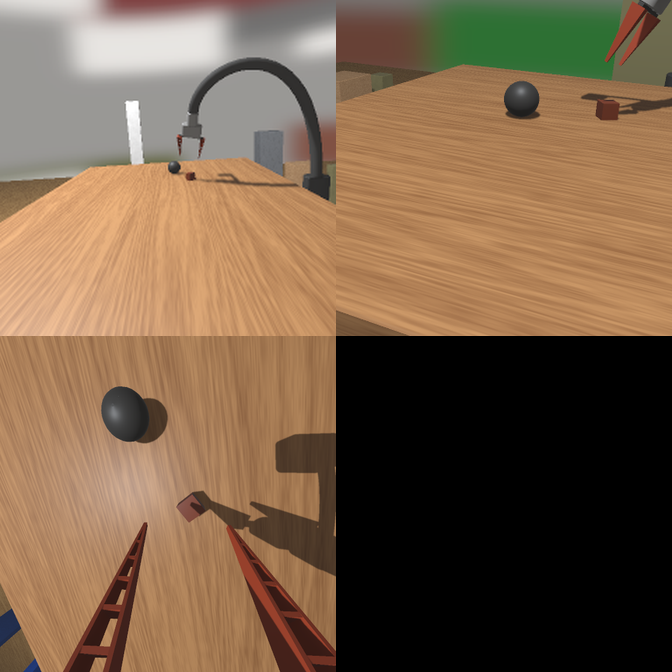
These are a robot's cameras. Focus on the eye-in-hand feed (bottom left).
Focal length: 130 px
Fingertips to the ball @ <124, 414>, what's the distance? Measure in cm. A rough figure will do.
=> 15
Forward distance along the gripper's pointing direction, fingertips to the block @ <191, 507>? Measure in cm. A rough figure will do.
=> 6
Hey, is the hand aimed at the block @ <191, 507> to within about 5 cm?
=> yes
